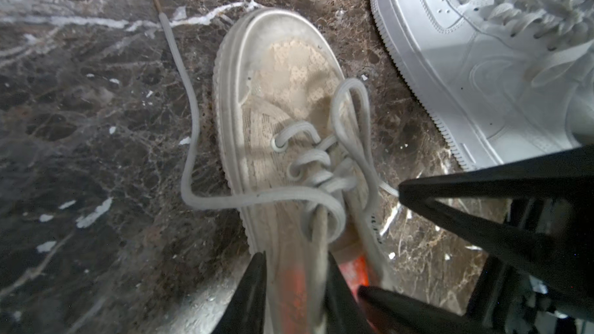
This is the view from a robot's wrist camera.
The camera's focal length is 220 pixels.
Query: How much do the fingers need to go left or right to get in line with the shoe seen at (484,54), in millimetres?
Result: It comes to 181 mm right.
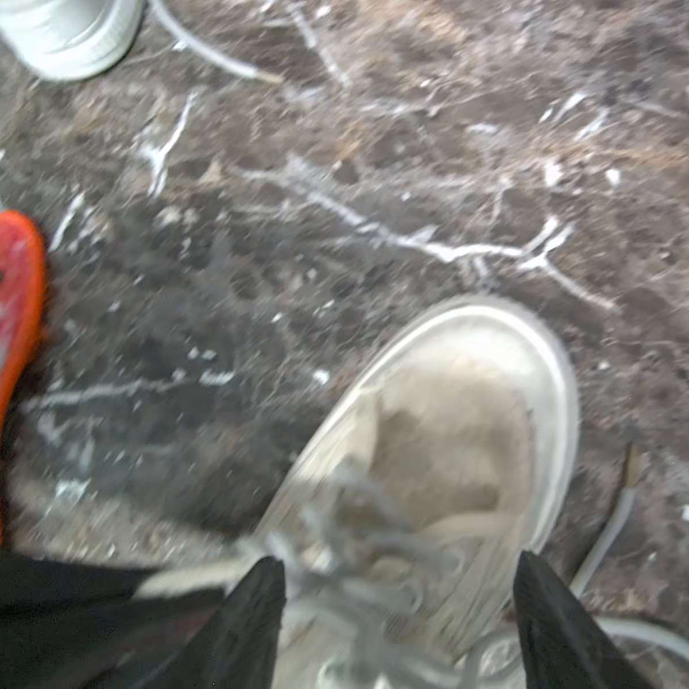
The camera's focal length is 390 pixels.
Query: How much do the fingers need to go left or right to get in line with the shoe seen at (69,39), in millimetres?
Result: It comes to 208 mm left.
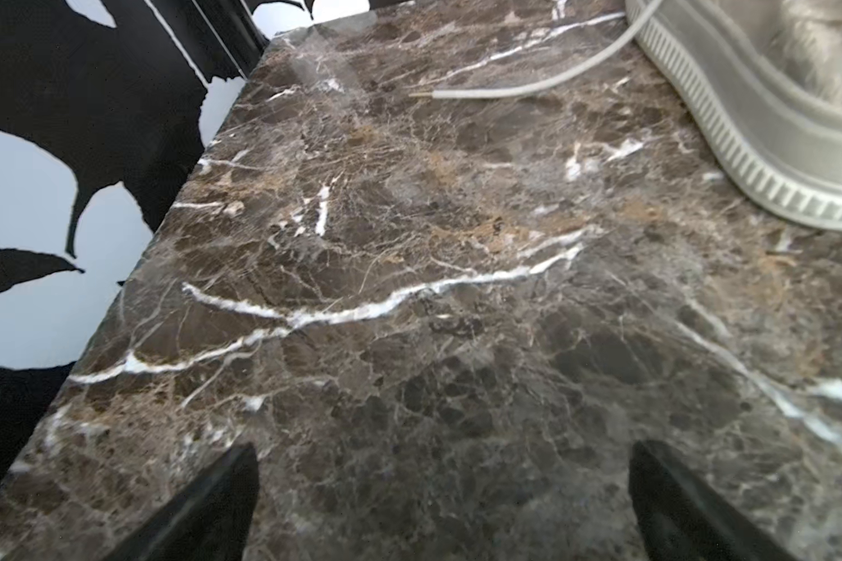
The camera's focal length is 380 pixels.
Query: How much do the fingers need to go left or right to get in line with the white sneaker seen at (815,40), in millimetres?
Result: It comes to 130 mm right.
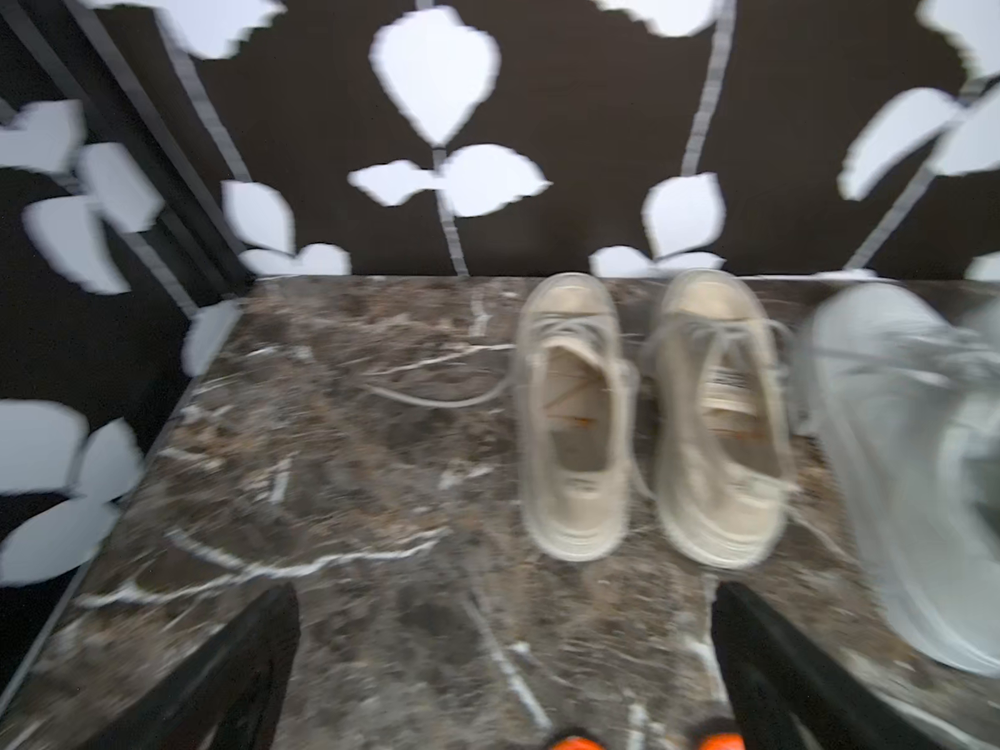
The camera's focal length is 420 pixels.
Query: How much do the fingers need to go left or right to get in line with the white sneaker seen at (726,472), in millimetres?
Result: It comes to 141 mm right.
